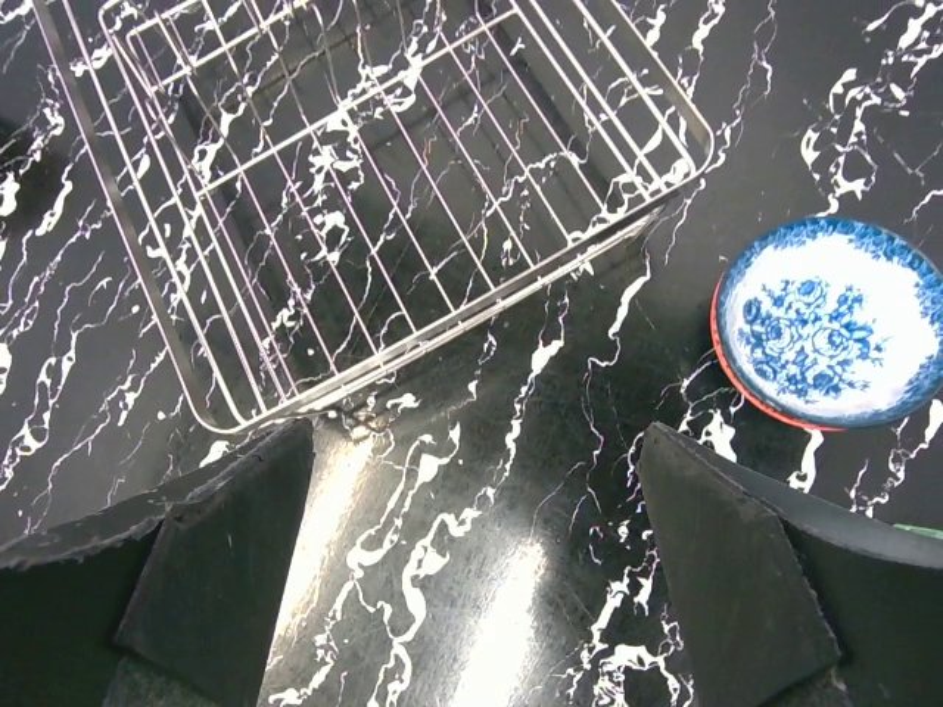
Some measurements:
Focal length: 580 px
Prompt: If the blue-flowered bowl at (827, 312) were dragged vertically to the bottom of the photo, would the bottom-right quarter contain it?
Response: Yes

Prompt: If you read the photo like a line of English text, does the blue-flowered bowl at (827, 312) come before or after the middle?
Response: After

